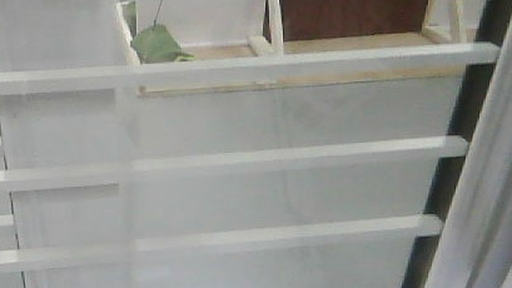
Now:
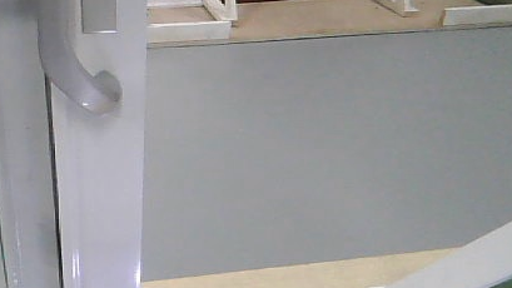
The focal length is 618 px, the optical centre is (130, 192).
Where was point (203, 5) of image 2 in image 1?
[248, 45]
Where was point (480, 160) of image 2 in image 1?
out of view
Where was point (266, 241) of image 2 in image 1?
out of view
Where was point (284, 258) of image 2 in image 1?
out of view
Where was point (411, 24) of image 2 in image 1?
hidden
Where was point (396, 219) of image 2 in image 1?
out of view
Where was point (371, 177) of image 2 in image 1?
hidden
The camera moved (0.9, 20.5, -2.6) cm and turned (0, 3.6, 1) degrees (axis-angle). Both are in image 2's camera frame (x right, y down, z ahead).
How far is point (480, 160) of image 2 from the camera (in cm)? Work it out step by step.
Same point in image 1: out of view, so can't triangulate
Depth by eye ≈ 196.2 cm
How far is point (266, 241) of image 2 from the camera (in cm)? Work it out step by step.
Same point in image 1: out of view, so can't triangulate
Depth by eye ≈ 160.6 cm
